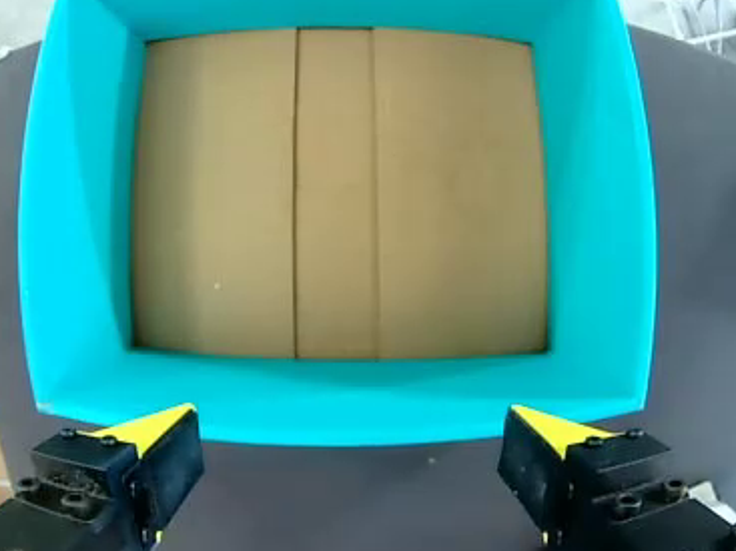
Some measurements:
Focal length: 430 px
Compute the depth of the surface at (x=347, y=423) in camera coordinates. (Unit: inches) 8.4
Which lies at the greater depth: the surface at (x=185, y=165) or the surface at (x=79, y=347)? surface at (x=185, y=165)
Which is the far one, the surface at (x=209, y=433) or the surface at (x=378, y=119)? surface at (x=378, y=119)
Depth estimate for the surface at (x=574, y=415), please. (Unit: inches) 8.2
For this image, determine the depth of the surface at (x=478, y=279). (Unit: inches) 13.4
